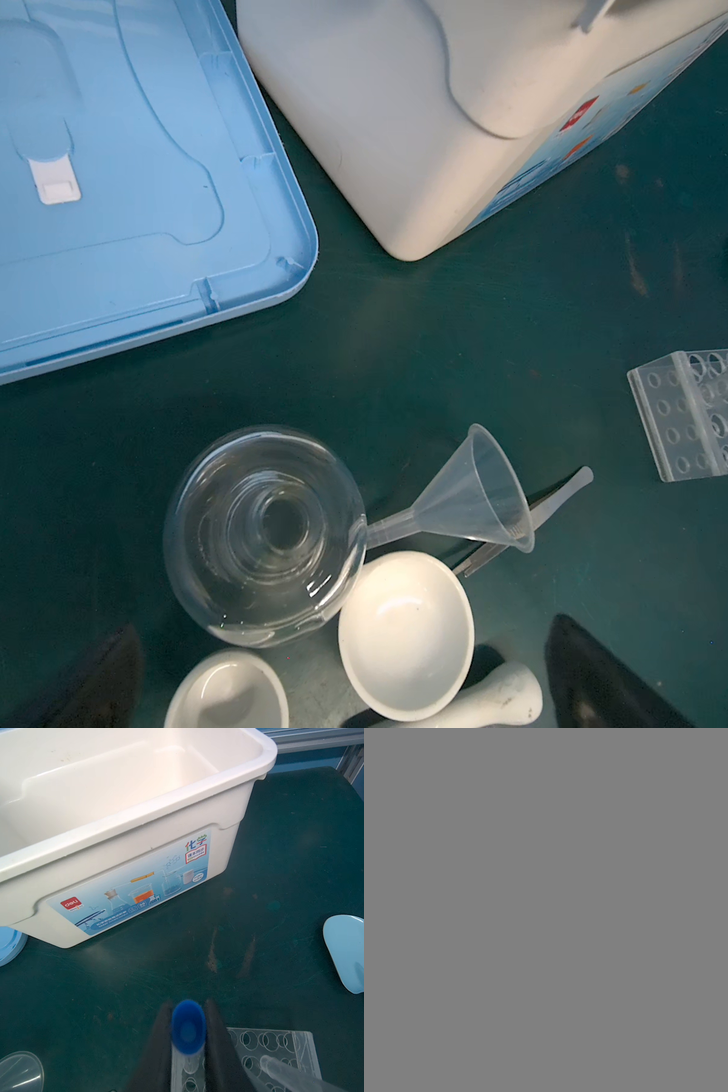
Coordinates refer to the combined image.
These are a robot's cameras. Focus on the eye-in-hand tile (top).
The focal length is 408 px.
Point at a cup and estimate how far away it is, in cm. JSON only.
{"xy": [228, 694], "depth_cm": 16.6}
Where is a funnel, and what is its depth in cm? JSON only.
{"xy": [477, 492], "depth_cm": 18.8}
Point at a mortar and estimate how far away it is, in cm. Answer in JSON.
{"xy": [406, 630], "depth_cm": 19.0}
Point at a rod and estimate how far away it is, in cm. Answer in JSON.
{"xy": [553, 498], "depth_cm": 24.1}
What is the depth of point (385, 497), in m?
0.218
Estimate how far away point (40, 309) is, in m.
0.192
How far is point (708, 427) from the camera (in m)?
0.246
